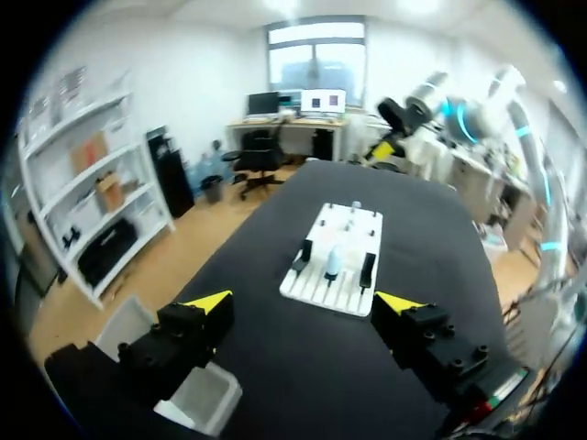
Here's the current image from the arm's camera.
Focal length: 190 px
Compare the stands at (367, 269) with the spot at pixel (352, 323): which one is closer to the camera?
the spot at pixel (352, 323)
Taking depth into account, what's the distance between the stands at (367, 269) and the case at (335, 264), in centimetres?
6.4cm
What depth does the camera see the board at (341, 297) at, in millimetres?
300mm
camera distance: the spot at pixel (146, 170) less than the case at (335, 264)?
no
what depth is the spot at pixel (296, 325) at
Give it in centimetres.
26.7cm
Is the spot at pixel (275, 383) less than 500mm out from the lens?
yes
